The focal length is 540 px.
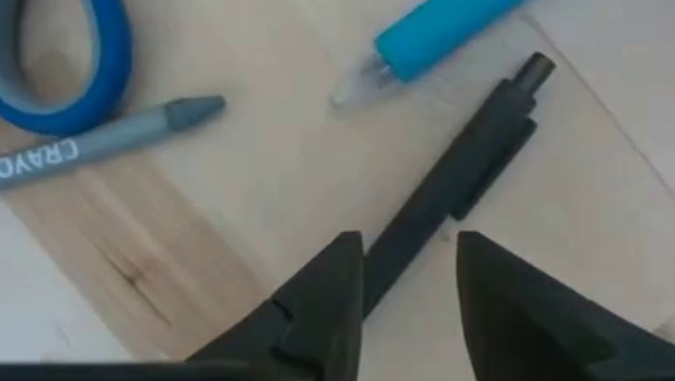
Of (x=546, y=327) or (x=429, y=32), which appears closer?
(x=546, y=327)

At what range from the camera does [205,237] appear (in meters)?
0.139

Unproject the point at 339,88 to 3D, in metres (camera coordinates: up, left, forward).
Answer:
(0.025, -0.001, 0.131)

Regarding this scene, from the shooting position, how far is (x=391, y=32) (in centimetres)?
11.9

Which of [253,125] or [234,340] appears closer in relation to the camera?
[234,340]

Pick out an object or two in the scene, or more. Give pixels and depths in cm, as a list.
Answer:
- grey crayon [60, 158]: 13.4 cm
- black pen [465, 166]: 12.4 cm

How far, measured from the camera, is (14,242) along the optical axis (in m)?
0.145

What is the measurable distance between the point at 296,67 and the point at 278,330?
0.263ft

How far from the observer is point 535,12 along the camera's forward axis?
0.124m

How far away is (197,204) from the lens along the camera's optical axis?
0.454 ft

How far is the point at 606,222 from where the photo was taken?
12.9 cm

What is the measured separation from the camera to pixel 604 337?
6.4cm

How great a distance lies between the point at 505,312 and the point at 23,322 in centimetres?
12.9

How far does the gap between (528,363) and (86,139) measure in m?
0.113

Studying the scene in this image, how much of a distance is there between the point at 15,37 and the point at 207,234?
70mm

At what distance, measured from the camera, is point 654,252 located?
12.8cm

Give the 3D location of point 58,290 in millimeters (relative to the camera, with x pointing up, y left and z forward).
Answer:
(-26, 73, 145)

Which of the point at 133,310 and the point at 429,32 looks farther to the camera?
the point at 133,310
